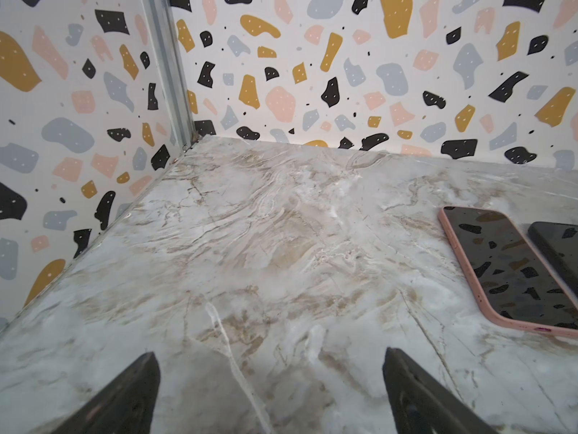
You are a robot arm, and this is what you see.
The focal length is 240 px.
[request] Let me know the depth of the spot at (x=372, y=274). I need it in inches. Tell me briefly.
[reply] Somewhere near 9.6 in.
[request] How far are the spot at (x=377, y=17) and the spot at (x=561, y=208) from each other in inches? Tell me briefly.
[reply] Around 13.5 in, point to point.
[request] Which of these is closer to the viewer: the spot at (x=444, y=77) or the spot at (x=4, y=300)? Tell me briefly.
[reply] Closer: the spot at (x=4, y=300)
